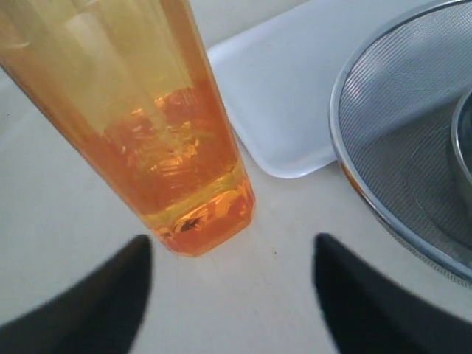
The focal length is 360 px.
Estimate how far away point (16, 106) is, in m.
0.417
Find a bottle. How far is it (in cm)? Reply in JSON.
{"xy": [115, 70], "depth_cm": 14.1}
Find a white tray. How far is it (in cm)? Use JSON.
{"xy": [276, 70], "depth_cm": 36.3}
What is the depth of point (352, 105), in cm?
24.0
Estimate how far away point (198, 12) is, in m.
0.460
